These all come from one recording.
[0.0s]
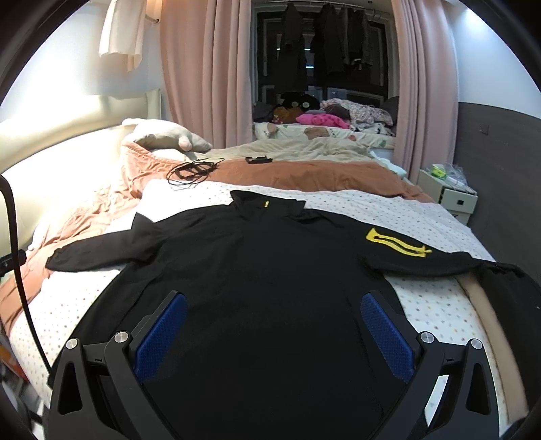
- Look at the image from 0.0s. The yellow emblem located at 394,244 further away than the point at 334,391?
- Yep.
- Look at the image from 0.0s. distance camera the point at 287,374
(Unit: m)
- 0.24 m.
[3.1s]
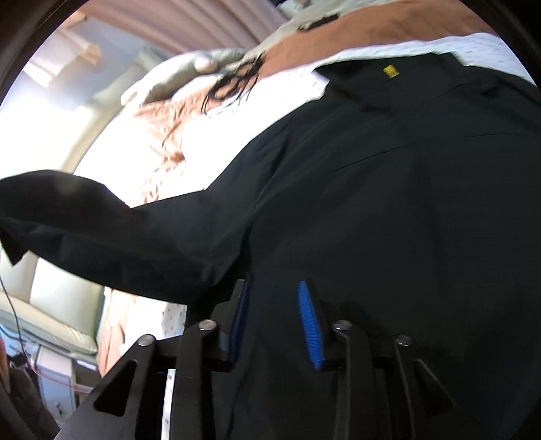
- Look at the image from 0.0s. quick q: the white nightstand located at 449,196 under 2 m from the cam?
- Yep.
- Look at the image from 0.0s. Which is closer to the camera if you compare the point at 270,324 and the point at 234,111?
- The point at 270,324.
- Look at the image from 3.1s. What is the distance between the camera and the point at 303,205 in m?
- 0.21 m.
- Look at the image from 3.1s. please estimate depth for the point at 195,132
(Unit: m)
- 0.53 m.
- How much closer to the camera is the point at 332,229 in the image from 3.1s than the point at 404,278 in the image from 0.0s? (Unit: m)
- 0.22 m.
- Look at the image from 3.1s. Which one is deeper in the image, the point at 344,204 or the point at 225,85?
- The point at 225,85.
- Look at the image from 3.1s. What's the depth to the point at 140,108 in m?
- 0.57 m.
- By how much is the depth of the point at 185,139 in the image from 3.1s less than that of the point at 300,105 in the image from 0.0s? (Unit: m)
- 1.37 m.
